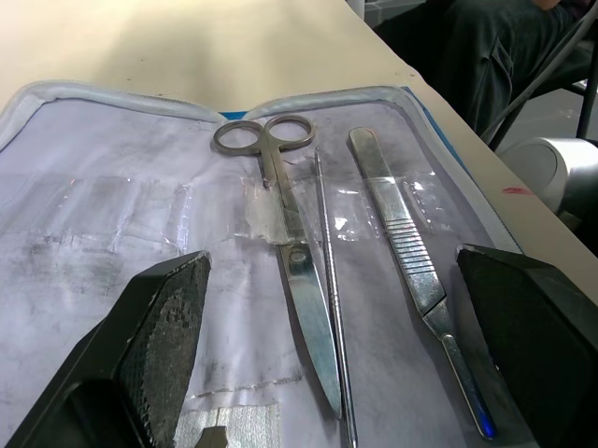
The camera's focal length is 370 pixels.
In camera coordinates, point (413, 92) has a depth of 6.7 inches.
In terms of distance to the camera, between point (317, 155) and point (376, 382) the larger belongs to point (317, 155).
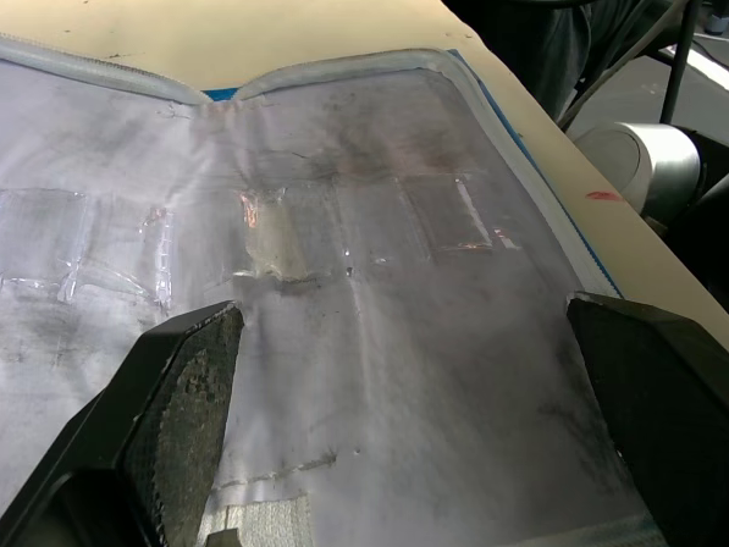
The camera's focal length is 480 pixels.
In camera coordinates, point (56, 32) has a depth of 7.4 inches.
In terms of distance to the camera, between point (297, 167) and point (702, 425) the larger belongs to point (297, 167).
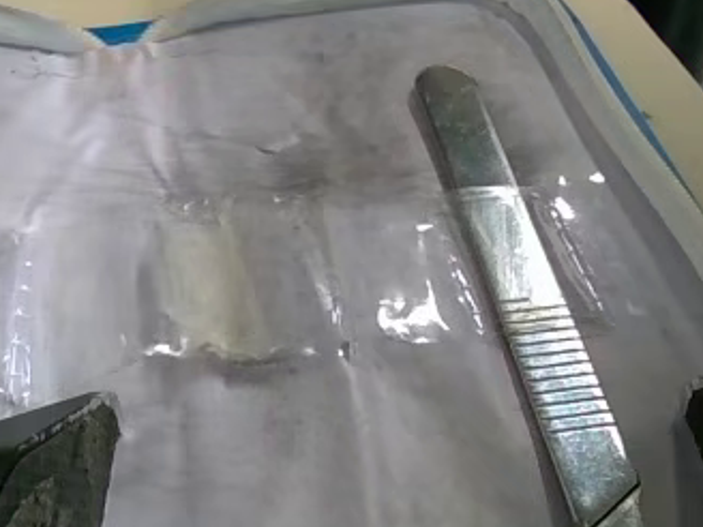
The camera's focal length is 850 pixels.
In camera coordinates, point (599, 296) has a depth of 4.5 inches.
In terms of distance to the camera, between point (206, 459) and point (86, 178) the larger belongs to point (86, 178).
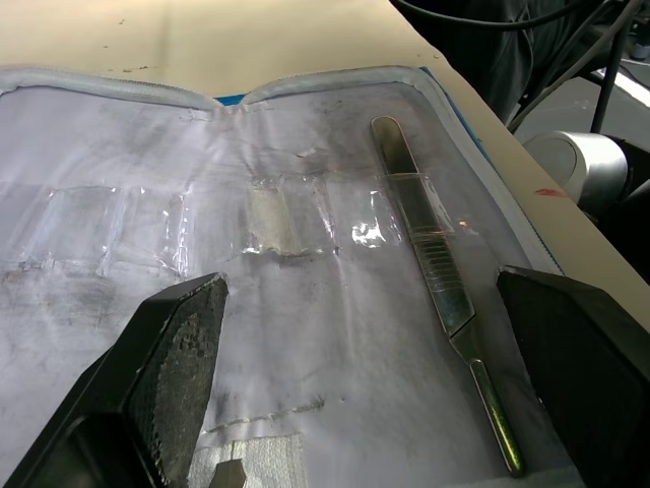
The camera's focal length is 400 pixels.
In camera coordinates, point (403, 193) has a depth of 4.8 inches.
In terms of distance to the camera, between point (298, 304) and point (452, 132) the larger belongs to point (452, 132).
